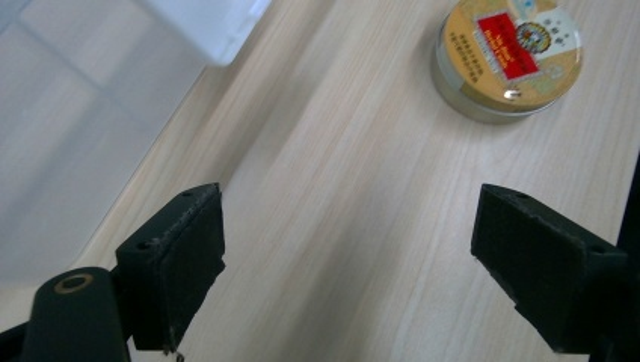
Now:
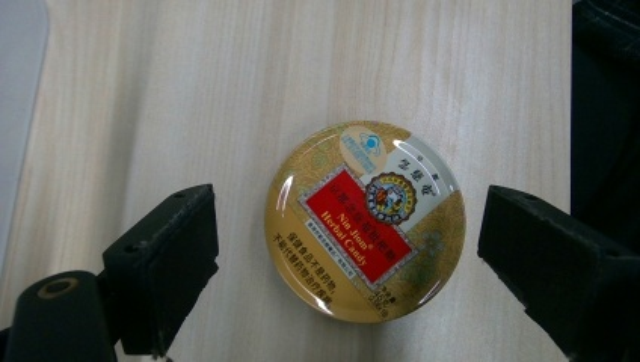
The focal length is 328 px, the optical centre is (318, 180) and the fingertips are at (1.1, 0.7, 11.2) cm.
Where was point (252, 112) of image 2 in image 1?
out of view
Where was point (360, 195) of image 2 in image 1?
[513, 29]
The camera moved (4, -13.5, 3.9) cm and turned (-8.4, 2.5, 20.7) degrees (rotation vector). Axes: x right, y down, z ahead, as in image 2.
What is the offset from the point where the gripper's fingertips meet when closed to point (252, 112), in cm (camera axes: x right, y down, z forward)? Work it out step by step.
Match in image 1: out of view, so can't triangulate
Depth ≈ 14.2 cm
Right of the camera = (x − centre x) × depth ÷ focal length = (252 − 318) × 14.2 ÷ 328 = -2.9 cm
Down from the camera = (y − centre y) × depth ÷ focal length = (112 − 180) × 14.2 ÷ 328 = -2.9 cm
From the fingertips = (right, down, depth) − fingertips = (-2.9, -2.9, 14.2) − (1.1, 0.7, 11.2) = (-4.0, -3.6, 3.0) cm
Would closing now pinch that exact spot? no
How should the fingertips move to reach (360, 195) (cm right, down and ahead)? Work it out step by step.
Match in image 1: (513, 29)
Lens distortion: small
With the camera's turn undone = (513, 29) rotated by (8.4, -2.5, -20.7) degrees = (433, -93)
Shift in y = -93 − 195 = -288 px
Pixels from centre = -93 − 180 = -273 px
Depth = (focal length × move down − pixels from centre × move ahead) ÷ shift = (328 × (-13.5) − (-273) × 3.9) ÷ (-288) = (-4428 − (-1064.7)) ÷ (-288) = -3363.3 ÷ (-288) = 11.7 cm
Right of the camera = (x − centre x) × depth ÷ focal length = (360 − 318) × 11.7 ÷ 328 = 1.5 cm
Down from the camera = (y − centre y) × depth ÷ focal length = (195 − 180) × 11.7 ÷ 328 = 0.5 cm
From the fingertips = (right, down, depth) − fingertips = (1.5, 0.5, 11.7) − (1.1, 0.7, 11.2) = (0.4, -0.2, 0.5) cm
Would closing now pinch that exact spot? yes
